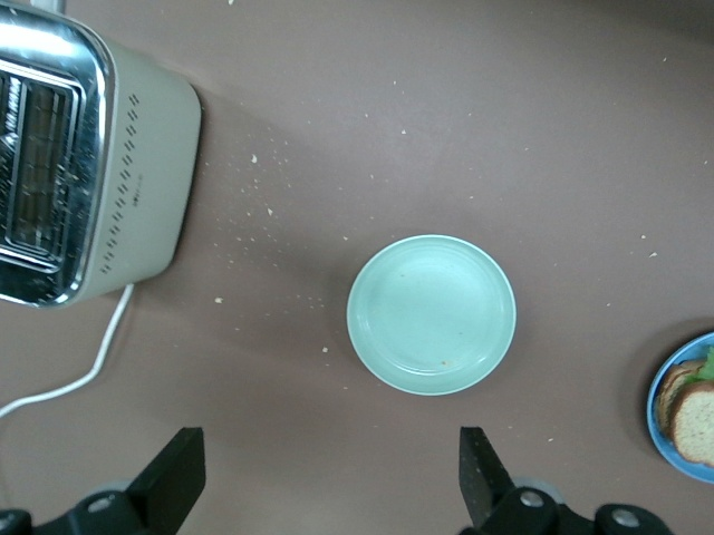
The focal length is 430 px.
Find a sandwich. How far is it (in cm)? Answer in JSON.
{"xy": [685, 396], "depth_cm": 48.9}
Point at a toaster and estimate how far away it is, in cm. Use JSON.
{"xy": [100, 125], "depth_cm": 34.8}
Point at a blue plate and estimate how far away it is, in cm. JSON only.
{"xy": [432, 303], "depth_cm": 52.8}
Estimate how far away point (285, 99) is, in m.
0.504
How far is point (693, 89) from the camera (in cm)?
46.3
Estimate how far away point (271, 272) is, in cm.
54.4
